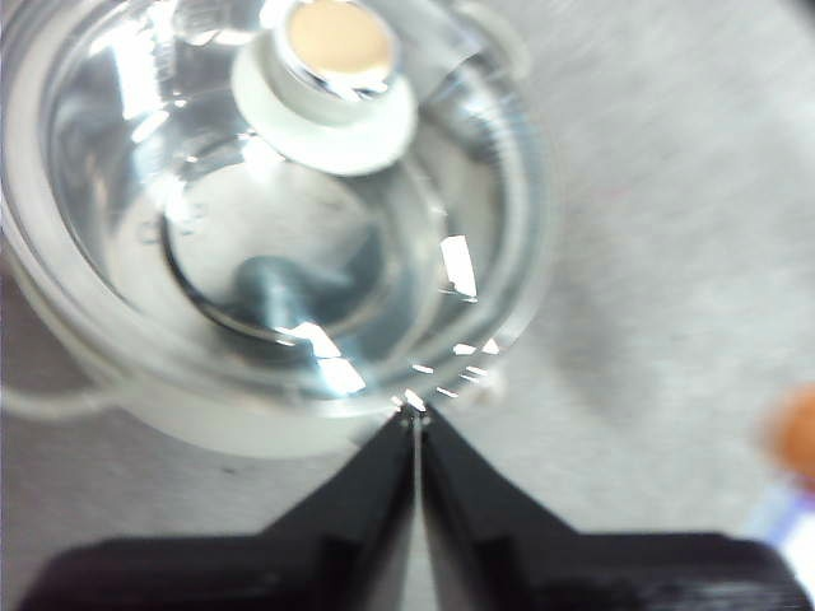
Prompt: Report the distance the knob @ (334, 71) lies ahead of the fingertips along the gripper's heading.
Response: 11.0 centimetres

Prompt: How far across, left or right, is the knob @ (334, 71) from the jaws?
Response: 2.9 centimetres left

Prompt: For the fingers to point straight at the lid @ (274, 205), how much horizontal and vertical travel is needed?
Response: 9.1 centimetres left and 0.3 centimetres up

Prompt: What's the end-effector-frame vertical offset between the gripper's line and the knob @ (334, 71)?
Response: 7.7 centimetres up

